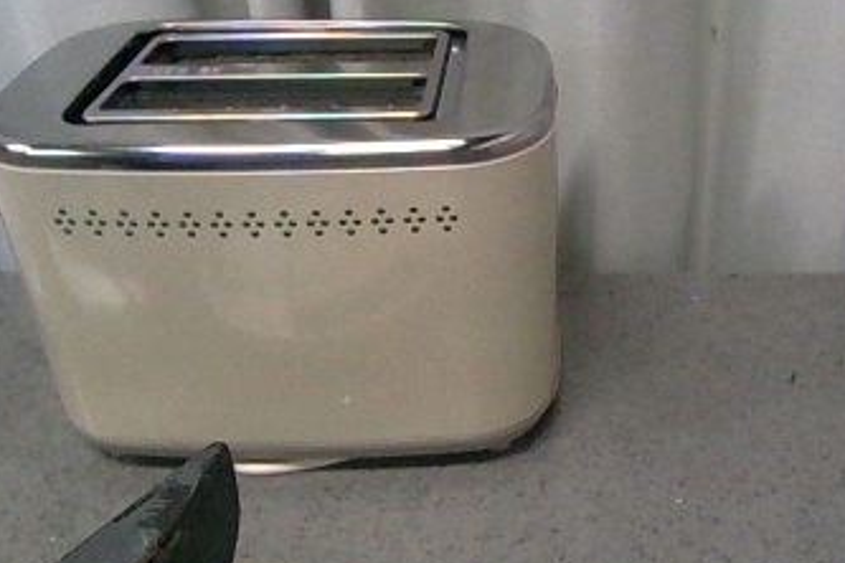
Q: Is the toaster at (280, 226) small enough across to fit a 19 centimeters opening? Reply YES or NO.
A: NO
